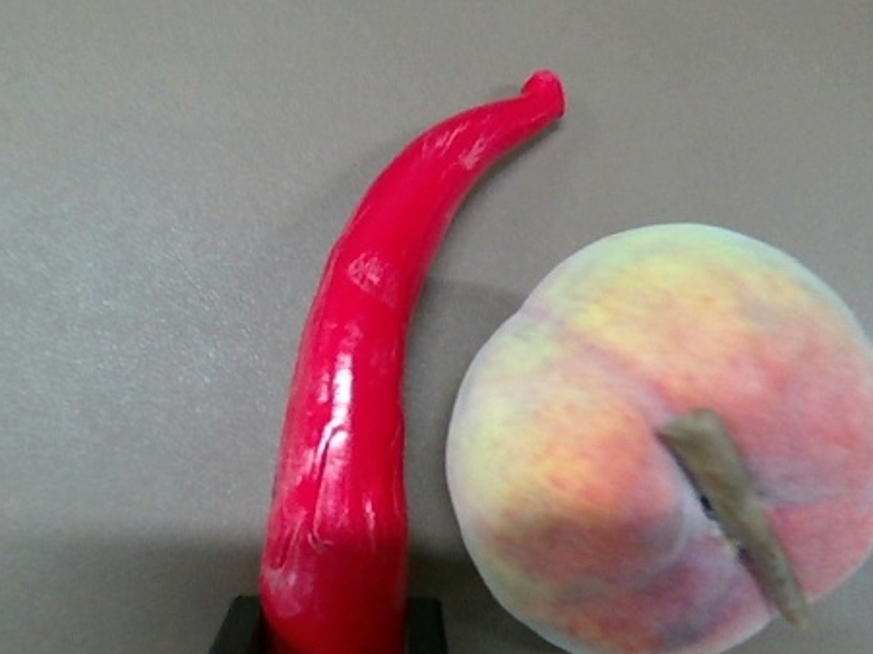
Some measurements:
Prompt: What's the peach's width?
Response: 10.4cm

